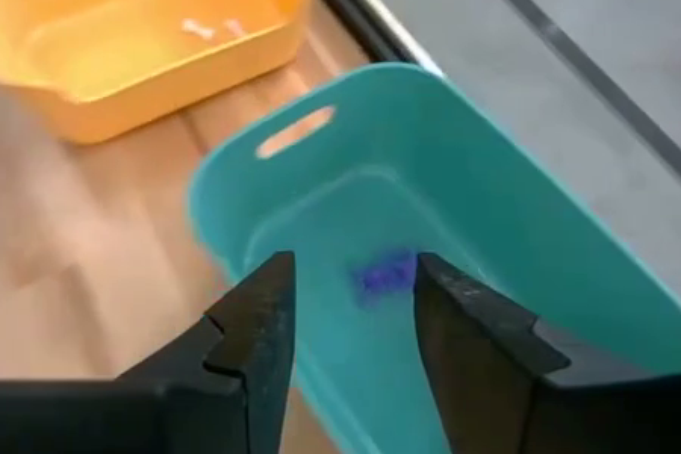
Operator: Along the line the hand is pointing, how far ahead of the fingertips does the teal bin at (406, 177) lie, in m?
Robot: 0.190 m.
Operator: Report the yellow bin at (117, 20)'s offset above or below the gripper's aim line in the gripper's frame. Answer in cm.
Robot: Up by 5.2 cm.
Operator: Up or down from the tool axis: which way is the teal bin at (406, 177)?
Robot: Down.
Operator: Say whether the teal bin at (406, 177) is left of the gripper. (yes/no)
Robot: No.
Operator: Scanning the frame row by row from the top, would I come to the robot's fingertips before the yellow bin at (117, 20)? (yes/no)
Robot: No.
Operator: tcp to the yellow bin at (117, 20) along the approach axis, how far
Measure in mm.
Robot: 283 mm.
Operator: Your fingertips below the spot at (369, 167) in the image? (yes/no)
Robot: Yes.
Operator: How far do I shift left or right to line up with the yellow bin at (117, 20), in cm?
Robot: Left by 15.6 cm.
